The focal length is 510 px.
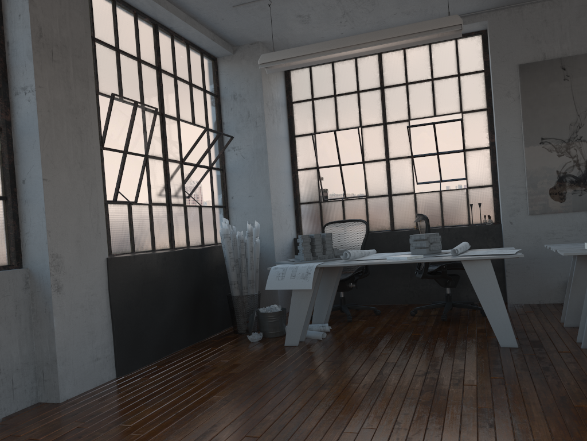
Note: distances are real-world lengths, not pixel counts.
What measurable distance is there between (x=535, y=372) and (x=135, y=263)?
3002 millimetres

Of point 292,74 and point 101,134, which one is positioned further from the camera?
point 292,74

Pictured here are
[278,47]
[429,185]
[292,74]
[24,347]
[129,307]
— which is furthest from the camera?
[429,185]

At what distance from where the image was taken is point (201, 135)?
5262 mm

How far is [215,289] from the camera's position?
17.4ft

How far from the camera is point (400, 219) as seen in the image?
6.37 m

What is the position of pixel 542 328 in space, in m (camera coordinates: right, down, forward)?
(2.15, 0.81, 4.40)

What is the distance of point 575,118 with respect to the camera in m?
5.38

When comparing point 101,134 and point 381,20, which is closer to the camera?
point 101,134

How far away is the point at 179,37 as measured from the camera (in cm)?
542

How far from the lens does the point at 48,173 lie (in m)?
3.33

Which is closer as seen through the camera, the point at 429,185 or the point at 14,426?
the point at 14,426

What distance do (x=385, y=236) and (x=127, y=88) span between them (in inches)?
134

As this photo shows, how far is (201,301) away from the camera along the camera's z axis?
5021 mm

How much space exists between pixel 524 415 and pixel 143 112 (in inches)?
149

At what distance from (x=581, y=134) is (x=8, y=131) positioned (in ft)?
17.5

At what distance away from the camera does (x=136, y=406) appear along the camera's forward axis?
311cm

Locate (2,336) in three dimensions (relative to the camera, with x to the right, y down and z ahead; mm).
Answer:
(-1796, 625, 3132)

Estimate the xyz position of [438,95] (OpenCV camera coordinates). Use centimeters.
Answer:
(176, -169, 617)

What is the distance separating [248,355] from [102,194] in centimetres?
172

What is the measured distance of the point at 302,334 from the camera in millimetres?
4576

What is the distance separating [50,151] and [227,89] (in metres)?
3.17

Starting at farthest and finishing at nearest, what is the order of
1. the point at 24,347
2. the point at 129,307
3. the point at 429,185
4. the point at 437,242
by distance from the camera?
the point at 429,185 > the point at 437,242 > the point at 129,307 > the point at 24,347
